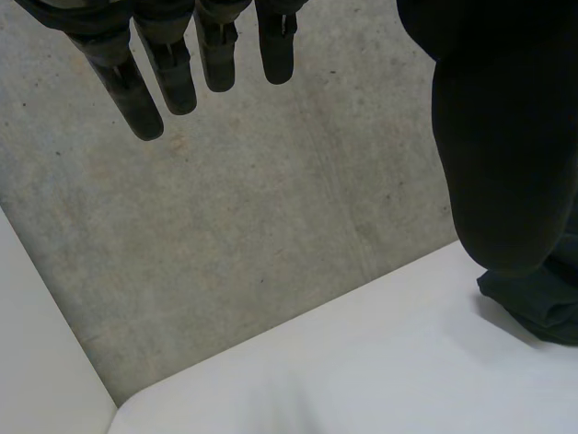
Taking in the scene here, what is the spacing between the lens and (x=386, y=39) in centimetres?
70.7

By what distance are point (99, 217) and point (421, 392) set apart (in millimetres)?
599

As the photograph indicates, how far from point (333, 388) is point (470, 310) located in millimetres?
257

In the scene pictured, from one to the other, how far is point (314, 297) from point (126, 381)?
409 millimetres

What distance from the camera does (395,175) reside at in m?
0.751

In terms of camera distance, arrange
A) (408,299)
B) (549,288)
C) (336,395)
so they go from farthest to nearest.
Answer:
(408,299) → (336,395) → (549,288)

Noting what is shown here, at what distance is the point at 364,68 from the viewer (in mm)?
708

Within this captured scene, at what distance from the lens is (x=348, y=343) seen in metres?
0.610

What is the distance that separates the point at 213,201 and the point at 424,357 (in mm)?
448

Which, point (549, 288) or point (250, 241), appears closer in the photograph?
point (549, 288)

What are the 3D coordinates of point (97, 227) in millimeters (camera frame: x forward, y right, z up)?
(658, -351, -19)

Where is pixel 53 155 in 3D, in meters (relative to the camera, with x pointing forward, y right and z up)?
(0.627, -0.411, 0.108)

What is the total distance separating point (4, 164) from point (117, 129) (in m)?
0.197

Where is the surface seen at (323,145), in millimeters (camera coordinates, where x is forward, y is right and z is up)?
(714, 68, 142)

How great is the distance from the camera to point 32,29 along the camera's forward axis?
0.593m

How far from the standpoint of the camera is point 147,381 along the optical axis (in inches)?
28.08

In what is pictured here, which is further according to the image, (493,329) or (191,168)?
(191,168)

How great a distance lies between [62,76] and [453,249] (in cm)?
81.2

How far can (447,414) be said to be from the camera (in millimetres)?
435

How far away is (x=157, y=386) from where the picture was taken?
698 mm

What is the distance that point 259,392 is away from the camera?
1.880 ft

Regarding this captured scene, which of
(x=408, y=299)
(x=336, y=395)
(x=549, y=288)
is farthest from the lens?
(x=408, y=299)

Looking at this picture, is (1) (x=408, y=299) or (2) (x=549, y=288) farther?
(1) (x=408, y=299)
